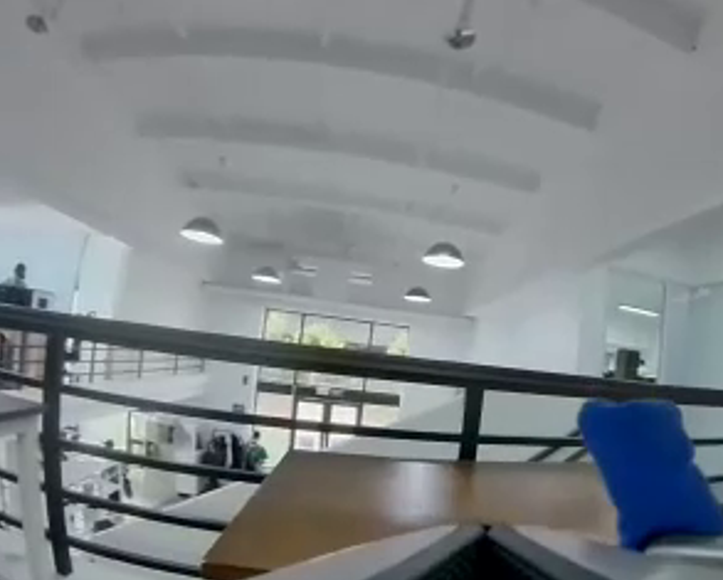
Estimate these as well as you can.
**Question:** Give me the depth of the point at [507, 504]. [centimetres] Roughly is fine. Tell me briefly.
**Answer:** Around 63 cm.

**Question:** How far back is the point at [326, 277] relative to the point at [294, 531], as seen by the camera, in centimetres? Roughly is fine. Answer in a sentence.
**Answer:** The point at [326, 277] is 614 cm farther back.

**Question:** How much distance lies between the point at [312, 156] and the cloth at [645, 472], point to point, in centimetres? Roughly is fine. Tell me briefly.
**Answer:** approx 516 cm

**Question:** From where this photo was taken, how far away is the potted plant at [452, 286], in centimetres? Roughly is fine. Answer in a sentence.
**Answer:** I can't tell, because I don't see any potted plant.

